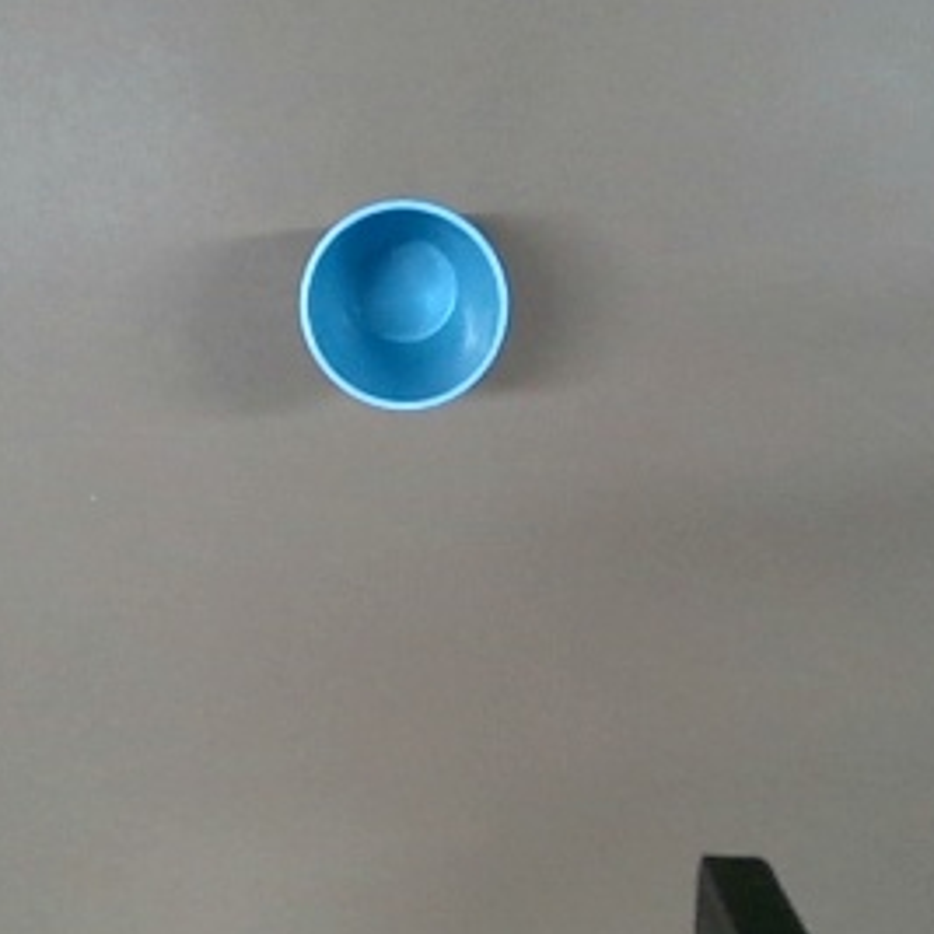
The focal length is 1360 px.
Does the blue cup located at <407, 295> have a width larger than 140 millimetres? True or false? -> false
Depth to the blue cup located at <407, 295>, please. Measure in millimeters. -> approximately 603 millimetres
